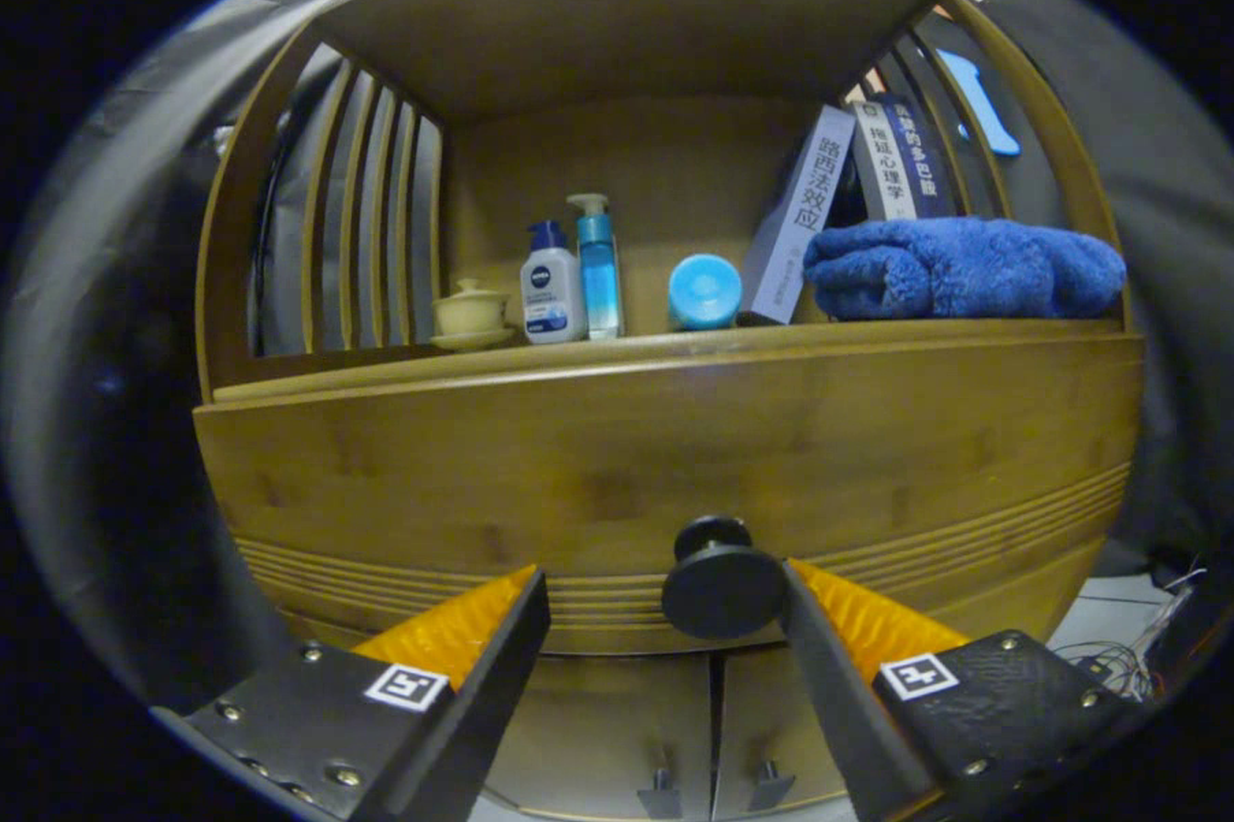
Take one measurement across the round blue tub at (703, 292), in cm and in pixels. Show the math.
True size ≈ 3.0 cm
Edges: (668, 292), (740, 292)
Size in the image = 740 − 668 = 72 px
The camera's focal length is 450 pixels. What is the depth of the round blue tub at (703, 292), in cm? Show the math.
Depth = focal length × true size / size in the image = 450 × 3.0 / 72 = 18.8 cm
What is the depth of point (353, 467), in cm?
15.4
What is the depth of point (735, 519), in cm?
15.5
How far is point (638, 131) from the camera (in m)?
0.464
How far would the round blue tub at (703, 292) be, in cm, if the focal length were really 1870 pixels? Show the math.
Depth = focal length × true size / size in the image = 1870 × 3.0 / 72 = 77.9 cm
